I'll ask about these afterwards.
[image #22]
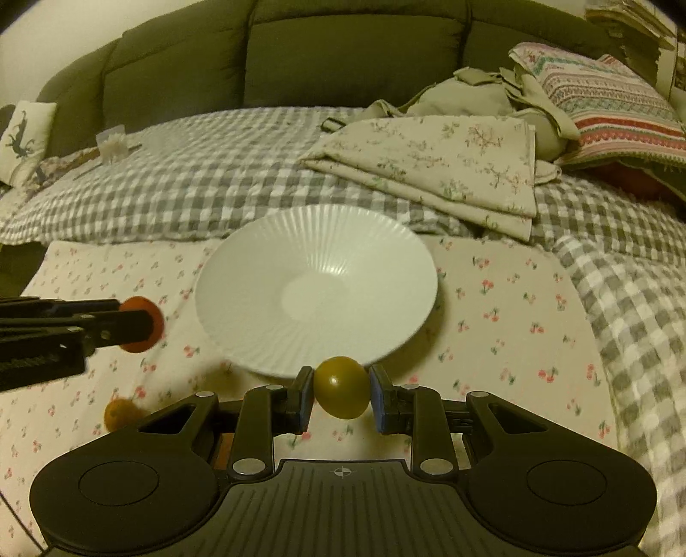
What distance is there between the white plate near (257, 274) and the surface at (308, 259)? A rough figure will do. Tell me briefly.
Just about 0.06 m.
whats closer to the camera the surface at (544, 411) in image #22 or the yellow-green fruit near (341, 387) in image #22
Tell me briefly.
Should be the yellow-green fruit near (341, 387) in image #22.
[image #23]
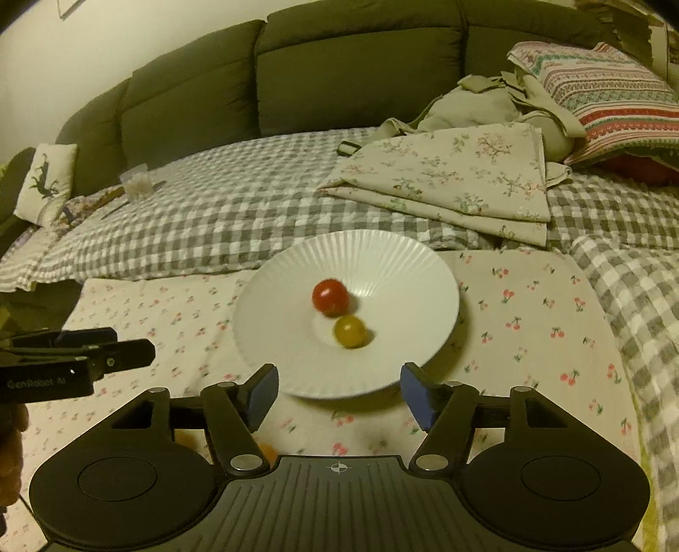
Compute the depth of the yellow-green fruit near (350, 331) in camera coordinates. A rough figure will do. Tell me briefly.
I'd say 0.28 m.
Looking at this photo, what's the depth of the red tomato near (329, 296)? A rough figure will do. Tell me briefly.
Maybe 0.30 m.
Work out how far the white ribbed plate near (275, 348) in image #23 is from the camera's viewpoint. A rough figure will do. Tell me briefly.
About 0.28 m.
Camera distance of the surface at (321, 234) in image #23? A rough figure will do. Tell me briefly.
Looks like 0.38 m.
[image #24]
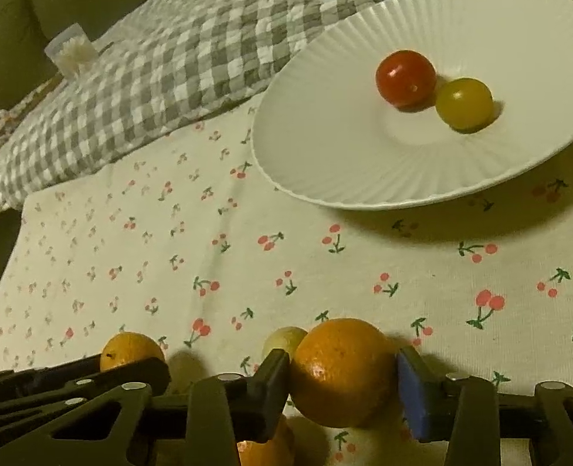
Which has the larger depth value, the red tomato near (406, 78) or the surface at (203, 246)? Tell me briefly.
The surface at (203, 246).
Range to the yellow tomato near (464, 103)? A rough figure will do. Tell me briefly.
0.21 m or so.
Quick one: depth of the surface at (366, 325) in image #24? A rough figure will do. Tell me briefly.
Around 0.14 m.
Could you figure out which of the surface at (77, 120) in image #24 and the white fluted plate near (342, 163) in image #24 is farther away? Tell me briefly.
Looks like the surface at (77, 120) in image #24.
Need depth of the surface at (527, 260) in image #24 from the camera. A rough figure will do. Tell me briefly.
That's 0.16 m.
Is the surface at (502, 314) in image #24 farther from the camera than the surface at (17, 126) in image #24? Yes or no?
no
